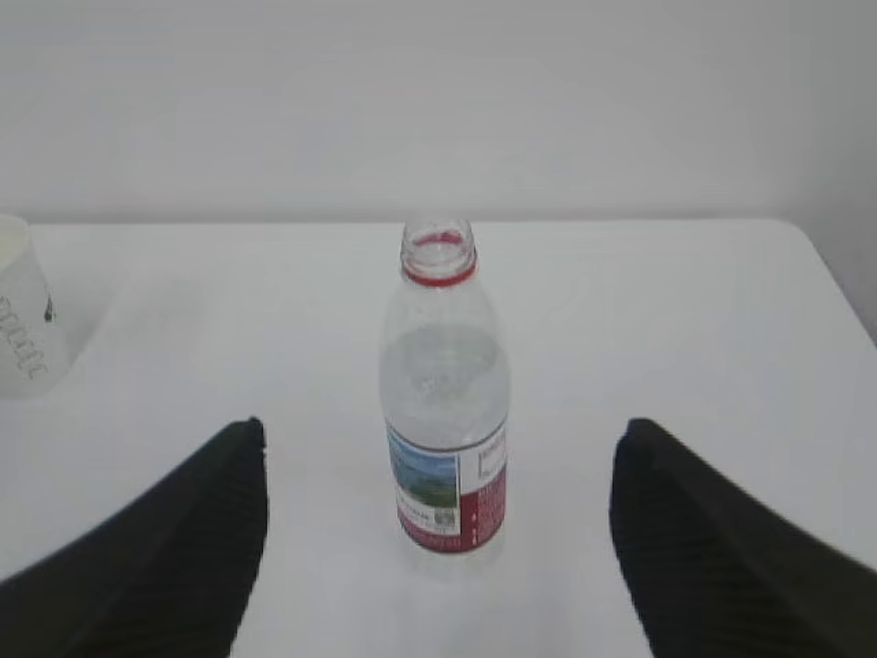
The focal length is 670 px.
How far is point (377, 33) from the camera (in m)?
0.540
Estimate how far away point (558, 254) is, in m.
0.618
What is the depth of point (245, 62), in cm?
55.8
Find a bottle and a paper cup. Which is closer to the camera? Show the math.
Bottle: pixel (446, 377), depth ~ 29.7 cm
Paper cup: pixel (34, 359), depth ~ 47.7 cm
Comparison: 29.7 < 47.7
Closer to the camera: bottle
